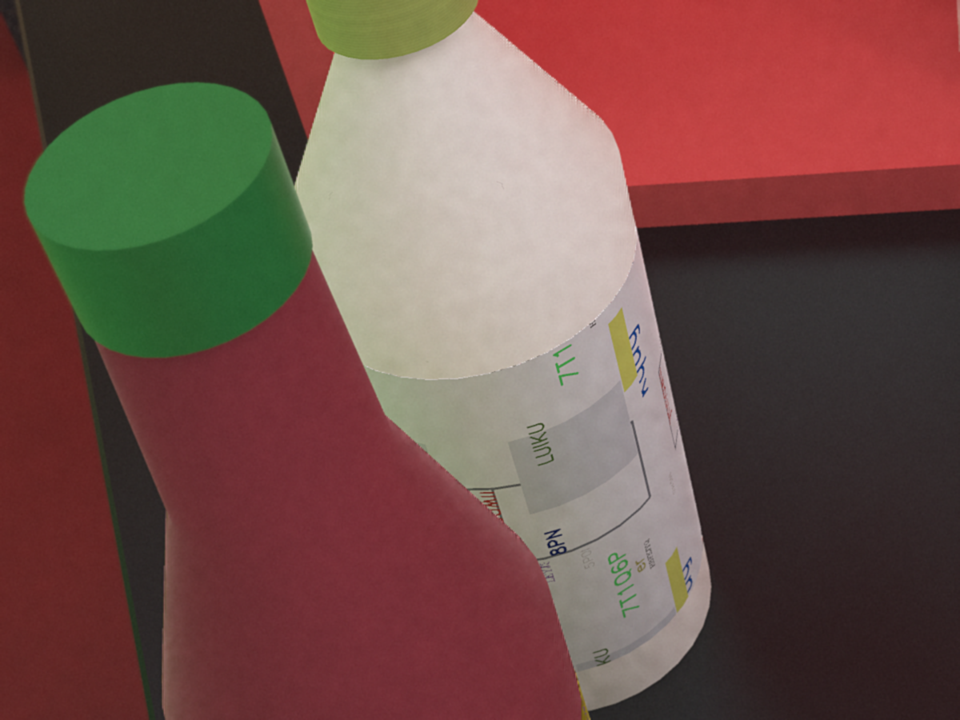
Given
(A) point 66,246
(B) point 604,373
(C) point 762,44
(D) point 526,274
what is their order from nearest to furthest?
(A) point 66,246 → (D) point 526,274 → (B) point 604,373 → (C) point 762,44

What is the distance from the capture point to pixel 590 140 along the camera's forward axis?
1.200ft

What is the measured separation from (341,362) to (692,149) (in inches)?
12.60

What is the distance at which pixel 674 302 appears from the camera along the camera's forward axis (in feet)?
1.735

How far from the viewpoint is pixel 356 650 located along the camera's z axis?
25.8 cm

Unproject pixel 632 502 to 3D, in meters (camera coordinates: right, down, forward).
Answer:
(0.032, 0.030, 0.404)

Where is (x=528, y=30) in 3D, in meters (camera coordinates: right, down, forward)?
(0.015, -0.103, 0.607)

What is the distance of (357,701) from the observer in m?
0.260

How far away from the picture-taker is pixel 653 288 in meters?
0.535

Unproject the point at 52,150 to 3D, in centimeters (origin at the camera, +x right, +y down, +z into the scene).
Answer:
(-5.1, -2.5, 23.2)

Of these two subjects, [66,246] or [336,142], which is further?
[336,142]

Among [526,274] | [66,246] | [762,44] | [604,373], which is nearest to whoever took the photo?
[66,246]

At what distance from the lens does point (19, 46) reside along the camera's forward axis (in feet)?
6.218

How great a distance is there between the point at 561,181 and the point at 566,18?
0.262 meters

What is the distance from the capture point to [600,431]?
386 millimetres

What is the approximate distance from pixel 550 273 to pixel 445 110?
0.117 ft

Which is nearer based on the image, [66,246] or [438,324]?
[66,246]

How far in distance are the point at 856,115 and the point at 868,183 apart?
0.025m

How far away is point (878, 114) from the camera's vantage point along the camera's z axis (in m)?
0.541

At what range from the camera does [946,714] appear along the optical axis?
41.9 cm

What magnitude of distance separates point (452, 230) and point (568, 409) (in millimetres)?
48

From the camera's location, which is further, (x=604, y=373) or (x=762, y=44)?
(x=762, y=44)

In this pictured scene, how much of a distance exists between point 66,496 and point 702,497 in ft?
3.531
